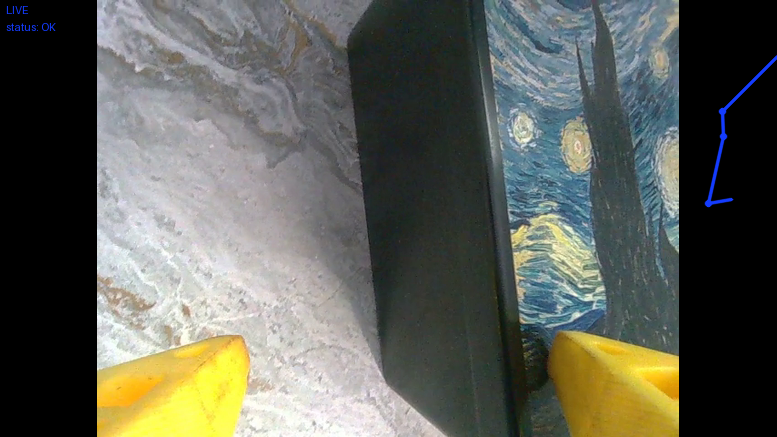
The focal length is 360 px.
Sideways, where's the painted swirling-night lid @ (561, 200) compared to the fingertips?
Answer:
Right: 2 inches
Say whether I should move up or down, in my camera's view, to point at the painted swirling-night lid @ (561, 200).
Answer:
Up
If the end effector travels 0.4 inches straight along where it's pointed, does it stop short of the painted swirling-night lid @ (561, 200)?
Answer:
Yes
